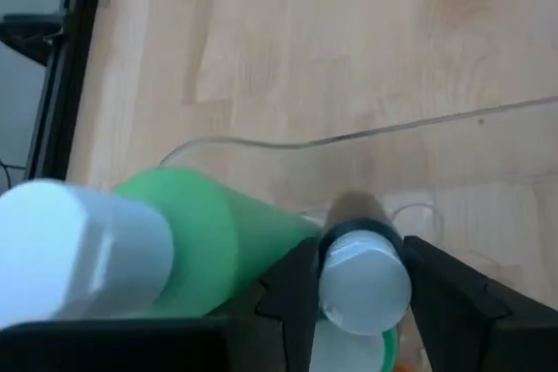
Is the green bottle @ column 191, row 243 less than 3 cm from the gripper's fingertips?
No
